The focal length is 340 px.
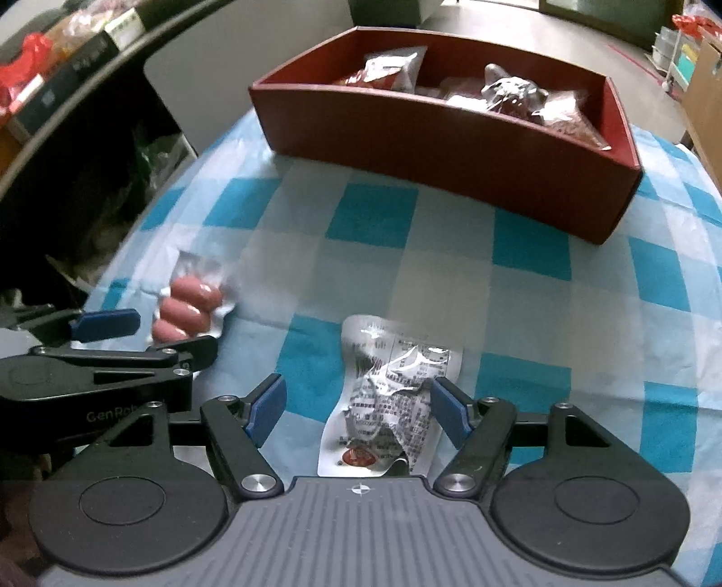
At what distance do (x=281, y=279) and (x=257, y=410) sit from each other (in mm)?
125

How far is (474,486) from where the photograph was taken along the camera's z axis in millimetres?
55

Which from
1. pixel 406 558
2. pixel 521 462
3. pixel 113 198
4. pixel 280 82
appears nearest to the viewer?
pixel 406 558

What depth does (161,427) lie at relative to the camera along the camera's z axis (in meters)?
0.07

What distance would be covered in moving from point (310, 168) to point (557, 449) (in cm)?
25.5

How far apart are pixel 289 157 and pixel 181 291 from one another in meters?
0.15

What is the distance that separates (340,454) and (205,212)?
0.714ft

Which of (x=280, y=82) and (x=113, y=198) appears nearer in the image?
(x=280, y=82)

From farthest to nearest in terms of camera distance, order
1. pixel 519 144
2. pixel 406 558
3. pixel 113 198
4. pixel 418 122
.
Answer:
pixel 113 198, pixel 418 122, pixel 519 144, pixel 406 558

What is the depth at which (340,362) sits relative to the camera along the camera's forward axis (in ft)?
0.59

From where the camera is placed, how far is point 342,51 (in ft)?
0.92

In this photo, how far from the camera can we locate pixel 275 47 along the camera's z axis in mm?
471

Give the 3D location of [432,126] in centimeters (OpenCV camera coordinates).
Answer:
(4.4, -11.0, 18.3)

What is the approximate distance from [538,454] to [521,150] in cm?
16.5

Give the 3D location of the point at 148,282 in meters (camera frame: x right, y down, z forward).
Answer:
(-0.170, -0.018, 0.230)

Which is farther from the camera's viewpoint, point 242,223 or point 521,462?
point 242,223

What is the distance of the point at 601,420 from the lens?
14.1 cm

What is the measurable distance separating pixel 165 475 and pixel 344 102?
22.2 cm

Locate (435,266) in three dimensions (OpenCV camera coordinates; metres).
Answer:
(0.045, -0.023, 0.196)

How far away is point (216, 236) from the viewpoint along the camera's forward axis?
0.24m

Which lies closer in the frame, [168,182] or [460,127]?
[460,127]

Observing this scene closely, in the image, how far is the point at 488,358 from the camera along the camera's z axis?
167mm

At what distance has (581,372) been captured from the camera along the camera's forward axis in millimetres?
154
